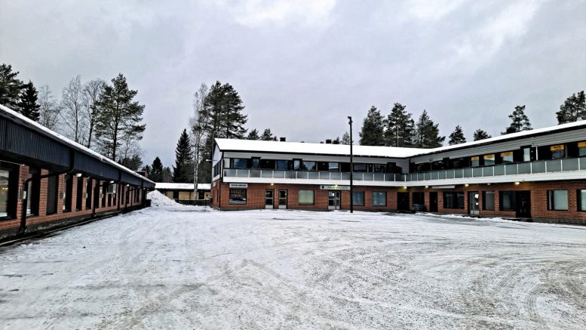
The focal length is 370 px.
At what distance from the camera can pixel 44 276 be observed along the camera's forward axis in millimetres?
7301

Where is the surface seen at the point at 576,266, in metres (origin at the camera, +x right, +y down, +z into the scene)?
(7.27, 2.61, 9.60)

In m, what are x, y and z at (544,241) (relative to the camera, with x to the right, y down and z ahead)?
(10.06, 3.04, 14.96)

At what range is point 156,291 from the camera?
21.0ft

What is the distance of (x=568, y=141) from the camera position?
26.1 metres

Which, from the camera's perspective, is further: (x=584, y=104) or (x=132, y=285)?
(x=584, y=104)

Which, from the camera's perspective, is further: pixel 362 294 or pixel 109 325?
pixel 362 294

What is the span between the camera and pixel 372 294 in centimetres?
670

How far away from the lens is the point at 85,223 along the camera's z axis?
63.2 ft

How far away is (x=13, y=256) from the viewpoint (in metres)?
9.24

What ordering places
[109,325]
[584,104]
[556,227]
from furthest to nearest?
1. [584,104]
2. [556,227]
3. [109,325]

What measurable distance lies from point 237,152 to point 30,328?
114ft

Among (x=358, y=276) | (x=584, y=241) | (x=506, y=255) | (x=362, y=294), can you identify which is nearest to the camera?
(x=362, y=294)

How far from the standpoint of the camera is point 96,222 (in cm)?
2042

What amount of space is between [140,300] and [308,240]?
819 centimetres

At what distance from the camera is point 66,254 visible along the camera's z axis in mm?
9844

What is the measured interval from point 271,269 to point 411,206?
3769 cm

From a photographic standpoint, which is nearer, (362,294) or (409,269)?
(362,294)

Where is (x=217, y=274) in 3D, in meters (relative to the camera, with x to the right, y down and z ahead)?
(-1.59, 2.30, 7.89)

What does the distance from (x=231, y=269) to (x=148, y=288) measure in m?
2.19

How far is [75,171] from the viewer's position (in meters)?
15.4

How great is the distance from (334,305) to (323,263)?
11.2ft

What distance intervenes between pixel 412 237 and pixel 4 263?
43.6 feet
